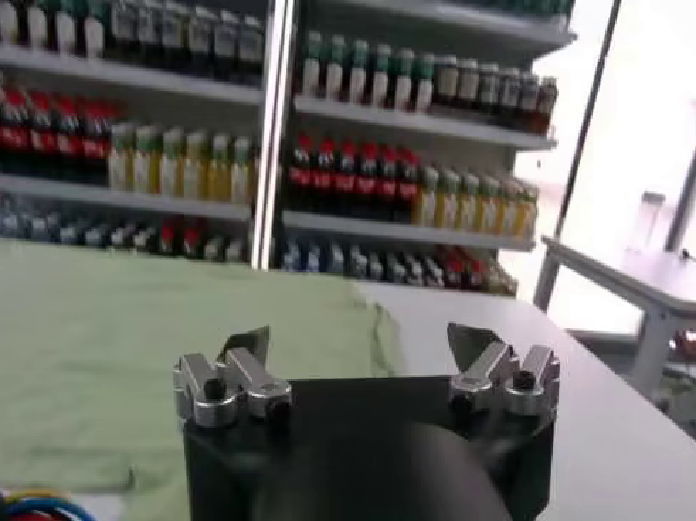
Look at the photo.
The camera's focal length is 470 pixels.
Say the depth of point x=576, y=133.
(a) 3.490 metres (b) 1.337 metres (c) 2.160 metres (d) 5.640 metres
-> c
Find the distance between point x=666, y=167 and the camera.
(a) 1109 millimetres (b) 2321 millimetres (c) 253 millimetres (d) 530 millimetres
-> b
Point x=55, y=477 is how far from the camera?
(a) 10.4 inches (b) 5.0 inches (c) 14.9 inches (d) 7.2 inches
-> a
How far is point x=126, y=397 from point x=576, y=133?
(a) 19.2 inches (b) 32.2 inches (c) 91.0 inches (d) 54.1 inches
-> c
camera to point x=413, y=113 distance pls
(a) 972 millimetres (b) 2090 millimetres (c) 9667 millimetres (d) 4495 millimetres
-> a
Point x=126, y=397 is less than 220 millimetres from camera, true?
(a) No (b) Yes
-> a
